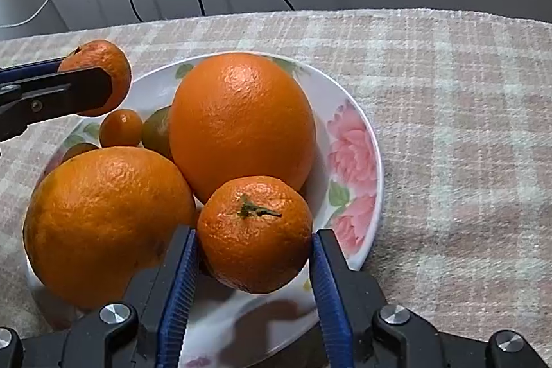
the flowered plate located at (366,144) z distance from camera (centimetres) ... 17
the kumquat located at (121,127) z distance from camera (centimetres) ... 21
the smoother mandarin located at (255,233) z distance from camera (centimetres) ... 11
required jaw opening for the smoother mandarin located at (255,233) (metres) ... 0.03
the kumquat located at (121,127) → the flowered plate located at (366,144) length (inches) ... 5
